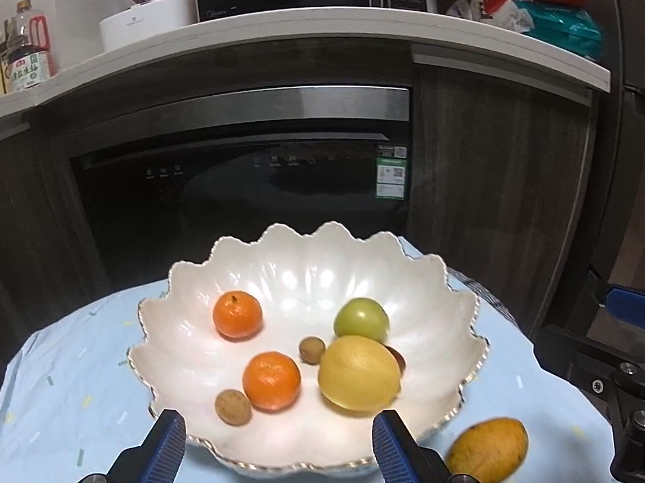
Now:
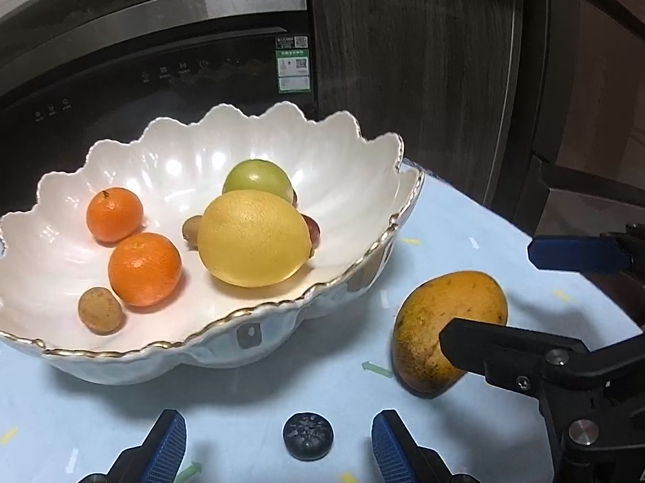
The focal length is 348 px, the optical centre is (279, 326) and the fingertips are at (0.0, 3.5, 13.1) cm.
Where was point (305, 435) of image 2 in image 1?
out of view
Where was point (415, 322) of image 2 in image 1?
[461, 456]
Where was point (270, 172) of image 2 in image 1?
[374, 311]
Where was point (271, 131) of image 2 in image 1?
[373, 258]
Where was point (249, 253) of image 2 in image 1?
[359, 393]
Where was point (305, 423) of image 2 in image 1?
out of view
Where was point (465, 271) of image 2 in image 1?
[505, 418]
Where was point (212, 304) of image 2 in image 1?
[320, 416]
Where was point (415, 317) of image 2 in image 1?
[462, 452]
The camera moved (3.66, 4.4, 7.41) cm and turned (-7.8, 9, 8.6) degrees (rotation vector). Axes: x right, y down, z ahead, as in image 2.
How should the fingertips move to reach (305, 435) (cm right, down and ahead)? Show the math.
Match in image 1: out of view, so can't triangulate
Depth ≈ 14.0 cm
Right of the camera = (x - centre x) * depth / focal length = (305 - 279) * 14.0 / 348 = 1.0 cm
Down from the camera = (y - centre y) * depth / focal length = (435 - 326) * 14.0 / 348 = 4.4 cm
Offset = (right, down, depth) - fingertips = (1.0, 4.4, 14.0) - (0.0, 3.5, 13.1) = (1.0, 0.9, 0.9) cm
If I closed now, would that point be between the fingertips? maybe
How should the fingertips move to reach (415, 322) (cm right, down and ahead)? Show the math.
Match in image 1: (461, 456)
Lens distortion: too large to triangulate
Depth ≈ 15.2 cm
Right of the camera ≈ 6.3 cm
Down from the camera ≈ -0.2 cm
Offset = (right, down, depth) - fingertips = (6.3, -0.2, 15.2) - (0.0, 3.5, 13.1) = (6.3, -3.7, 2.1) cm
If I closed now, would that point be between the fingertips? no
